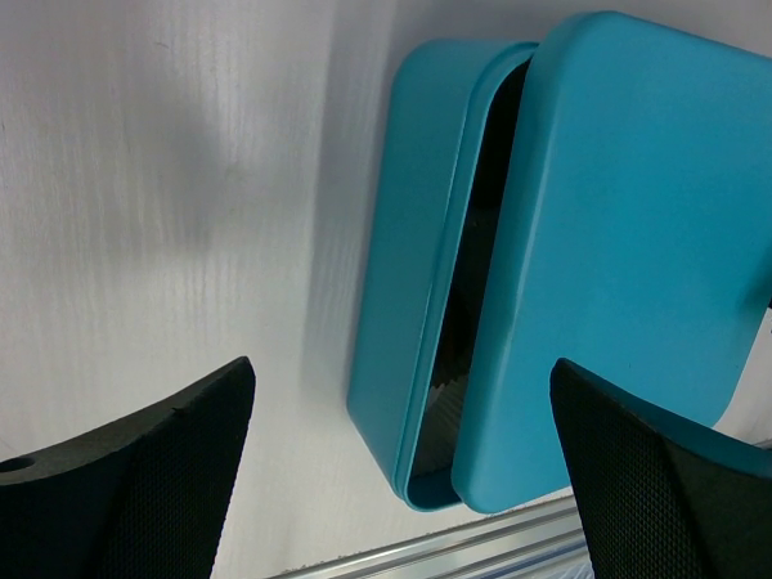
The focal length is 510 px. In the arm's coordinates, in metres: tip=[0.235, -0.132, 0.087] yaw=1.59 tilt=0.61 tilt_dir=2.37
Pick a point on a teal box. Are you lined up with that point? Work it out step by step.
Teal box: at (596, 189)
Where the gripper would land, going straight down: (319, 281)
Error right in the image: about 0.071 m
Error up in the image: about 0.046 m
Image right, in the arm's axes = (cos(yaw), sin(yaw)) = (cos(1.59), sin(1.59)) = (-0.019, 1.000)
Image up, in the arm's axes = (-sin(yaw), cos(yaw)) = (-1.000, -0.019)
Move = error right * image right + error up * image up = 0.071 * (-0.019, 1.000) + 0.046 * (-1.000, -0.019) = (-0.047, 0.070) m
Goal = tip + move = (0.235, -0.132) + (-0.047, 0.070) = (0.188, -0.062) m
Length of the move = sqrt((-0.047)^2 + 0.070^2) = 0.084 m
Lined up (within 0.02 m)? 0.084 >= 0.02, so no
